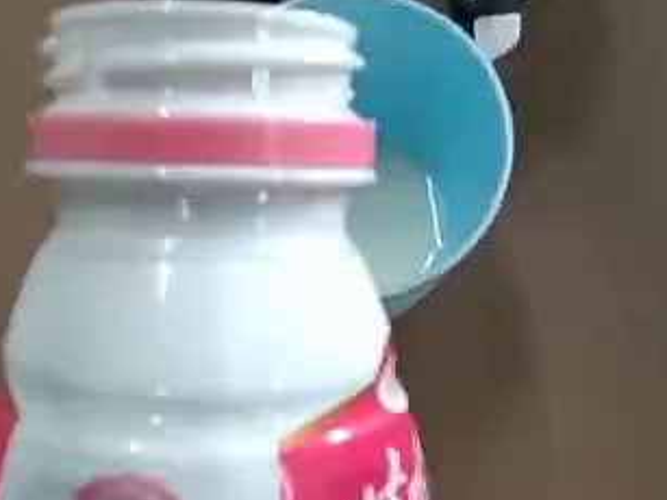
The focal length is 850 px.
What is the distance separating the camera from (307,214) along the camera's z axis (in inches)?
3.56

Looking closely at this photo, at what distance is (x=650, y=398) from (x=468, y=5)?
0.416 ft

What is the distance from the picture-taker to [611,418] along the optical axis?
0.255 m

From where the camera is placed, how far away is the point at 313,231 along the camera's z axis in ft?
0.300

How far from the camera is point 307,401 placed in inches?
3.37

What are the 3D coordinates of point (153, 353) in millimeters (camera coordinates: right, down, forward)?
(-18, 10, 82)

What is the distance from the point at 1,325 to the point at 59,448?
202mm

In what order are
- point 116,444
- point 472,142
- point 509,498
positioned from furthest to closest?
point 509,498 → point 472,142 → point 116,444

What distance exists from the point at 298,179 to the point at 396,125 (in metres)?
0.154

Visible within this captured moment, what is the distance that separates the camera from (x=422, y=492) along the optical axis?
0.314ft

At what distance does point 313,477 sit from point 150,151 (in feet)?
0.120

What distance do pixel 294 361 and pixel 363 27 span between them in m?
0.134

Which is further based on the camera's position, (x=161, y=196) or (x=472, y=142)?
(x=472, y=142)

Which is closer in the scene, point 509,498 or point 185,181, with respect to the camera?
point 185,181

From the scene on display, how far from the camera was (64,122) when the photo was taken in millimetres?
87

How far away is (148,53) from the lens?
8.6cm

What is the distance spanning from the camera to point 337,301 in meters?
0.091

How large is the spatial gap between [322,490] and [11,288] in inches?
8.43

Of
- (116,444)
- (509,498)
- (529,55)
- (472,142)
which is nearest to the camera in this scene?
(116,444)

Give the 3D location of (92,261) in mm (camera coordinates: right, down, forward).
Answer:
(-25, 1, 86)

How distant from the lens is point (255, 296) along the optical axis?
85 mm

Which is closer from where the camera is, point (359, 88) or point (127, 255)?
point (127, 255)

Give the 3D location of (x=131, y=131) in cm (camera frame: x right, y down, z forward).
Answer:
(-2.0, -1.2, 8.4)
